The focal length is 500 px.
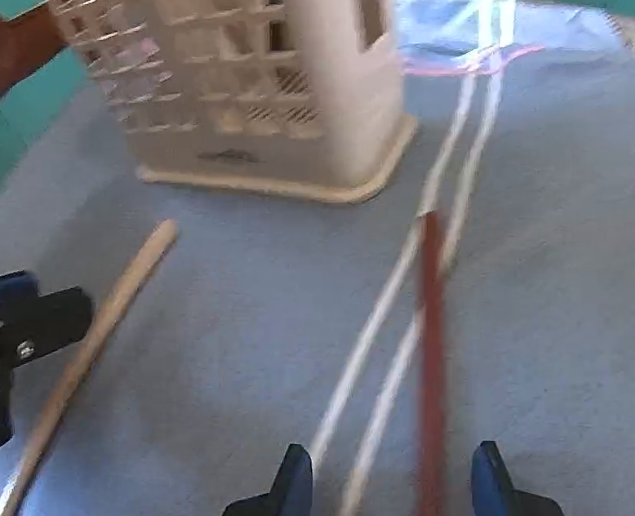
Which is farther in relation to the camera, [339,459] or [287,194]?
[287,194]

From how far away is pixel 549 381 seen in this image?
0.125 meters

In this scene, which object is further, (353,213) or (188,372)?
(353,213)

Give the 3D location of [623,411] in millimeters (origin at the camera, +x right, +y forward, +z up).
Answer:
(82, 113, -40)

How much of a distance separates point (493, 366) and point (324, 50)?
108 millimetres

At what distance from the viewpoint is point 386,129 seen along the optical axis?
195 millimetres

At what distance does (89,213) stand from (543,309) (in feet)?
0.661

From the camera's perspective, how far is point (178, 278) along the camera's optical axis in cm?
18.8

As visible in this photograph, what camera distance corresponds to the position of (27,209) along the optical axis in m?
0.231

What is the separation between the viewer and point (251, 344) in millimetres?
159

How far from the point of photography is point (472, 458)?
119mm

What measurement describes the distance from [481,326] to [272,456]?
0.072 meters

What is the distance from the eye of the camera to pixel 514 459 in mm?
114

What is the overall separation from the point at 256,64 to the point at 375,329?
0.317ft

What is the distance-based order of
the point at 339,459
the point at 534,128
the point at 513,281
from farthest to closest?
the point at 534,128
the point at 513,281
the point at 339,459

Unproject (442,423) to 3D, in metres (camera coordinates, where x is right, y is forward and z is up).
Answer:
(0.033, 0.128, -0.045)

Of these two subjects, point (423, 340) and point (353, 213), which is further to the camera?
point (353, 213)

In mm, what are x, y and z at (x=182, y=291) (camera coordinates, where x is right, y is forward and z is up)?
(-50, 183, -11)

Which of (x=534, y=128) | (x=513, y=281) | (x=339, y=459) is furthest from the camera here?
(x=534, y=128)

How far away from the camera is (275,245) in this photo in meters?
0.187

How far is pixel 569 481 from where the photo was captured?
106mm

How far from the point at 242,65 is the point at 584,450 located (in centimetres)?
16.0

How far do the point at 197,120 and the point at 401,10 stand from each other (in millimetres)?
155
